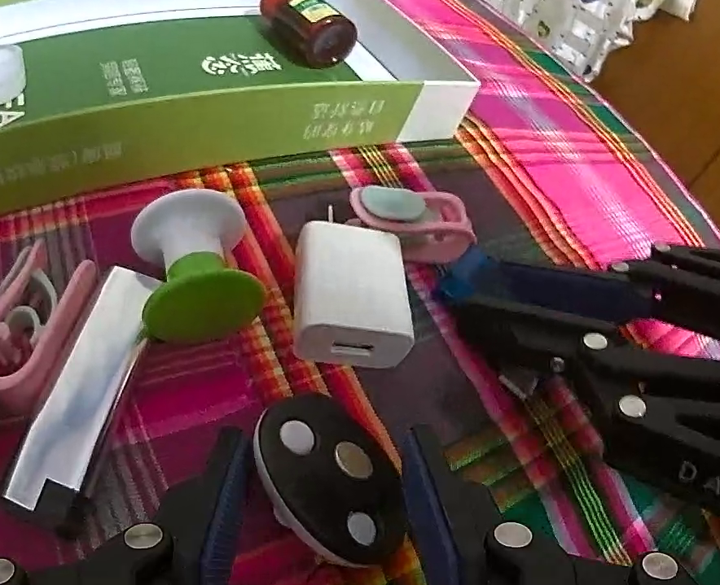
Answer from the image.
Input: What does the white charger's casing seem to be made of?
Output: It seems to be made of hard plastic.
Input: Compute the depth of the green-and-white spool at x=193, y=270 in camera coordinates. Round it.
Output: 12 cm
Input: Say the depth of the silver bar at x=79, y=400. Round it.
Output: 11 cm
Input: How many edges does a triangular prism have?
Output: A triangular prism has nine edges.
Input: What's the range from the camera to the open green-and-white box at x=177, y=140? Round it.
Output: 16 cm
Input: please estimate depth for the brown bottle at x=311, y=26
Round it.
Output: 22 cm
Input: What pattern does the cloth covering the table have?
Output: It has a colorful plaid pattern of crossing stripes.
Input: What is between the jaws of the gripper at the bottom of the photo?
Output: A black oval object with round spots
